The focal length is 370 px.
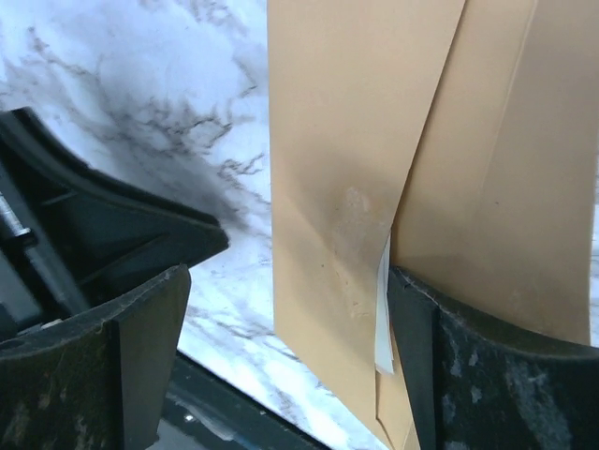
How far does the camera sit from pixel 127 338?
97 millimetres

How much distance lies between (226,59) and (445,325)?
0.529 ft

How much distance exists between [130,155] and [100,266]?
94 millimetres

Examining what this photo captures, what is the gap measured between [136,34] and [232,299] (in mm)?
177

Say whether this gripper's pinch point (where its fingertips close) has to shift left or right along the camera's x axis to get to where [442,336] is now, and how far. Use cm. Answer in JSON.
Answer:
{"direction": "right", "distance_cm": 4.1}

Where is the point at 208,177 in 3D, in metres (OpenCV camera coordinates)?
(-0.058, -0.030, 0.224)

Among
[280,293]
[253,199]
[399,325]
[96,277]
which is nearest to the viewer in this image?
[399,325]

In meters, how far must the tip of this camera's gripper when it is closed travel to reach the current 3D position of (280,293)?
0.09

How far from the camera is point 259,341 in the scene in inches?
11.01

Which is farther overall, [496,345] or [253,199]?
[253,199]

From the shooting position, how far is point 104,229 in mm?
176

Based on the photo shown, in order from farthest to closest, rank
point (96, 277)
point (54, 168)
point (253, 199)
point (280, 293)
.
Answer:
point (280, 293) → point (253, 199) → point (96, 277) → point (54, 168)

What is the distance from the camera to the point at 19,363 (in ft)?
0.20

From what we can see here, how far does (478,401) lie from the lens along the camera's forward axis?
72 mm

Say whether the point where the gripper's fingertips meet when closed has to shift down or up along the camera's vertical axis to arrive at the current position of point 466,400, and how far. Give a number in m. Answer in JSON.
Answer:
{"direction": "down", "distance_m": 0.018}

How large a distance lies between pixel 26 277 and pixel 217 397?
0.24 metres

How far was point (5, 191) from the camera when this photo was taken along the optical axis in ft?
0.48

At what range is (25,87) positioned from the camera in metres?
0.25

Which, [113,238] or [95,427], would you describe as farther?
[113,238]

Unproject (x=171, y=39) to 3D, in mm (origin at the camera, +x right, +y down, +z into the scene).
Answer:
(-68, -98, 190)

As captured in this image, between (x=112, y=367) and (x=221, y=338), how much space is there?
217 mm

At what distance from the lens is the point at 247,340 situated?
0.936 feet

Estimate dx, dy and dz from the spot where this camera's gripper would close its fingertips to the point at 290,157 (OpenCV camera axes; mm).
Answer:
(0, -55, 36)

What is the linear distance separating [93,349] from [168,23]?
0.17 meters

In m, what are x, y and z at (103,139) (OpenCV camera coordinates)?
(-0.134, -0.060, 0.246)

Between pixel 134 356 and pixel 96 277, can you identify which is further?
pixel 96 277

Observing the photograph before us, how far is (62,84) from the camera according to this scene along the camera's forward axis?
0.780ft
